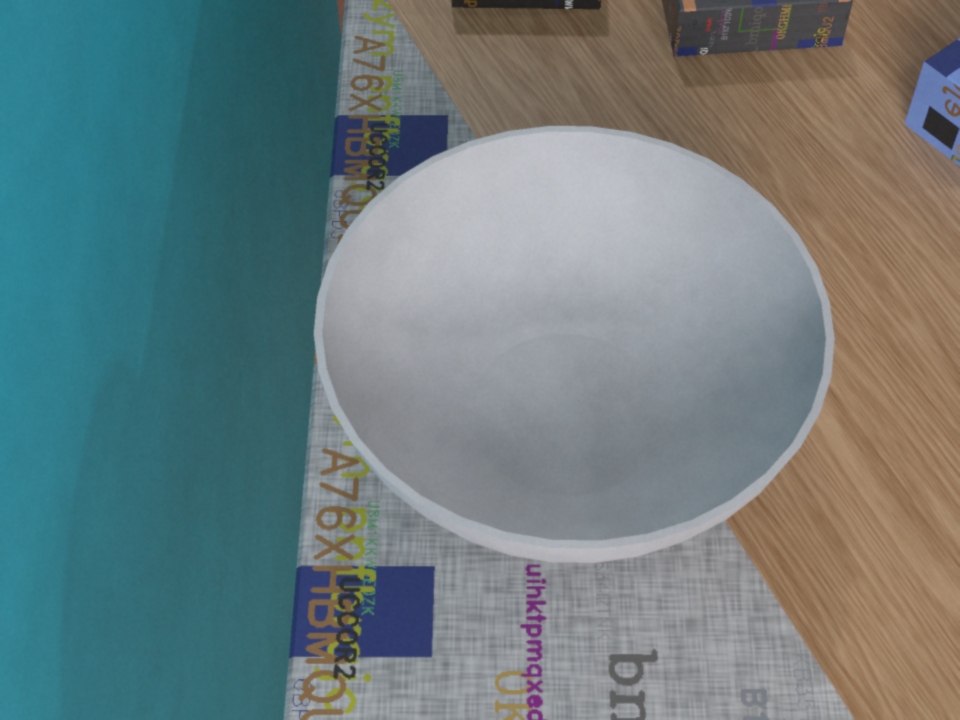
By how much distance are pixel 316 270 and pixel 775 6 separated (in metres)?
0.734

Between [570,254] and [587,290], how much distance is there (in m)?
0.016

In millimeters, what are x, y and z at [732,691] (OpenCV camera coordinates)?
(90, 118, 551)

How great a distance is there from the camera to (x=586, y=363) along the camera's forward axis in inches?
24.61

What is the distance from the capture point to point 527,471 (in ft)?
1.959

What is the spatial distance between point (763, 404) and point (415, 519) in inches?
5.46

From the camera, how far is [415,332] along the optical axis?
616 millimetres

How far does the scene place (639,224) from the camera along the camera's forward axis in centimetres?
62.7

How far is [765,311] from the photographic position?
1.959 ft

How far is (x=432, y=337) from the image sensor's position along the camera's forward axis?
2.035 feet

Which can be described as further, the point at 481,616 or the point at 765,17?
the point at 765,17

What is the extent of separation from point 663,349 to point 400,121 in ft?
0.564

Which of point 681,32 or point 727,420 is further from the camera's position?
point 681,32

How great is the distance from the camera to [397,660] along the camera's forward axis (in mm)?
559

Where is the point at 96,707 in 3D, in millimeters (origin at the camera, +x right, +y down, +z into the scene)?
(-157, 142, 633)

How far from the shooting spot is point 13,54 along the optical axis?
0.523m

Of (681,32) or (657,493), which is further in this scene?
(681,32)
